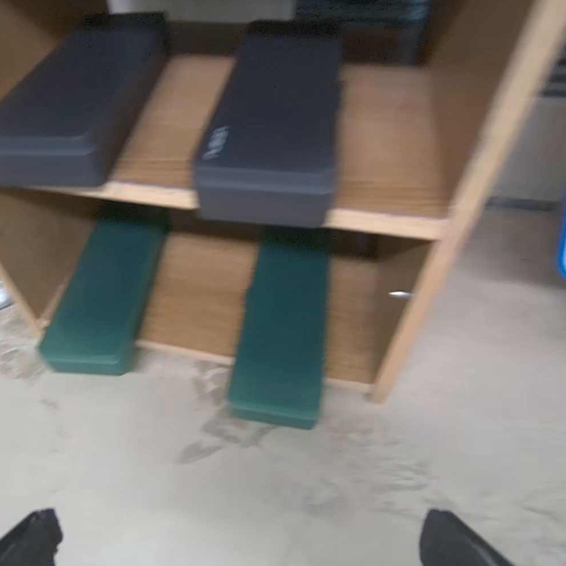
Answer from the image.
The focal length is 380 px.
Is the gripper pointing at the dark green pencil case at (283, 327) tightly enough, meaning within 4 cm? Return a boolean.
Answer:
false
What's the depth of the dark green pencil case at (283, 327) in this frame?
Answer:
Its depth is about 31.7 cm.
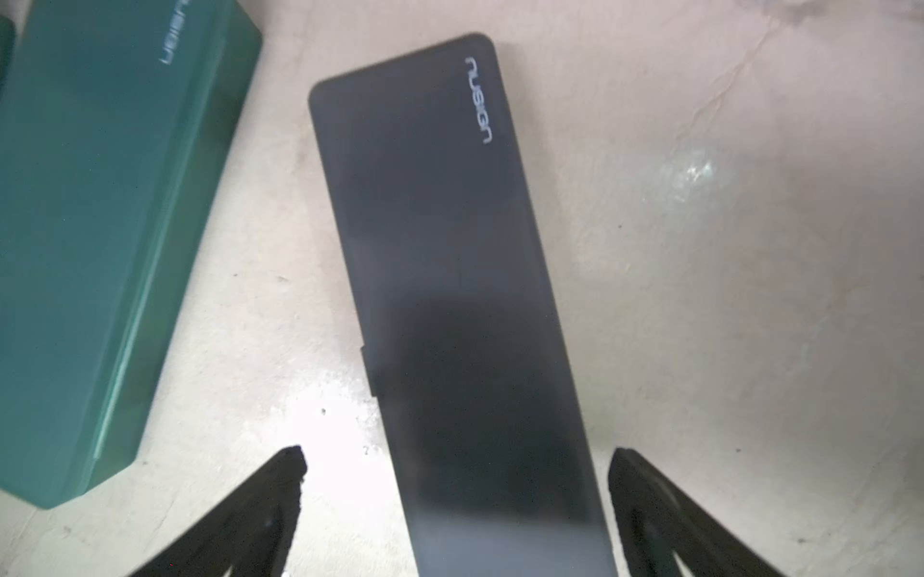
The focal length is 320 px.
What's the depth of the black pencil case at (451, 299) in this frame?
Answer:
Its depth is about 11.7 cm.
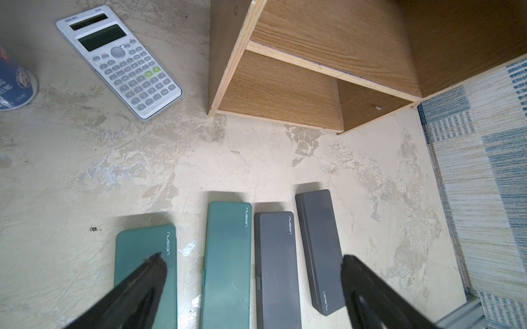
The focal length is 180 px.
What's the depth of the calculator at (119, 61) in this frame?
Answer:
Its depth is about 27.3 cm.
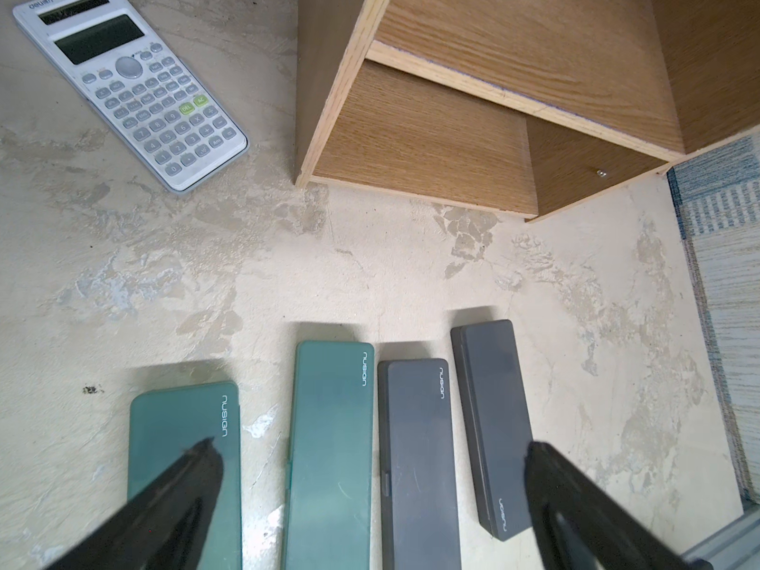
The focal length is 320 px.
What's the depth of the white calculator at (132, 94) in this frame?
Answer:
Its depth is about 25.5 cm.
